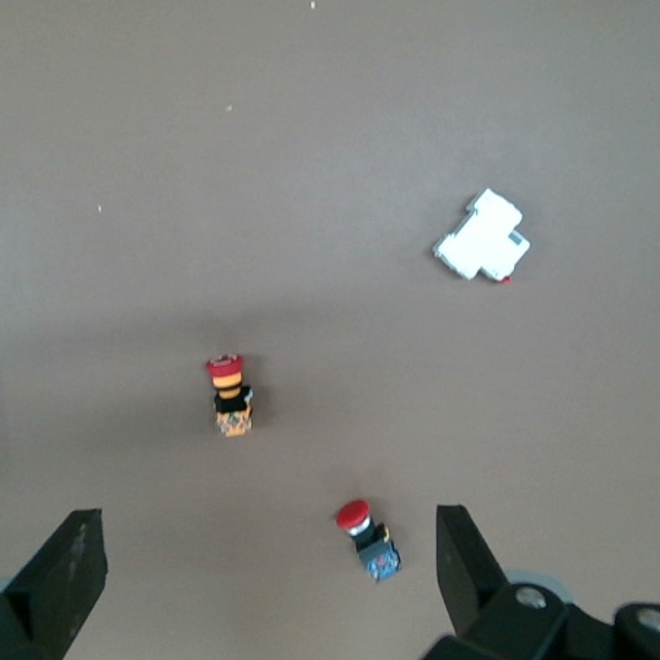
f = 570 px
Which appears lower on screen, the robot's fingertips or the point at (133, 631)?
The point at (133, 631) is lower in the image.

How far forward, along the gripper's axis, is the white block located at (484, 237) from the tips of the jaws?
Looks like 14.8 in.

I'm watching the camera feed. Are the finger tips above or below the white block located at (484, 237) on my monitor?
The finger tips appear below the white block located at (484, 237) in the image.

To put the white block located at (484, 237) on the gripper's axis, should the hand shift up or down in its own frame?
Move the gripper up.

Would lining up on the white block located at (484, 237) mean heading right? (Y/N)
Y.

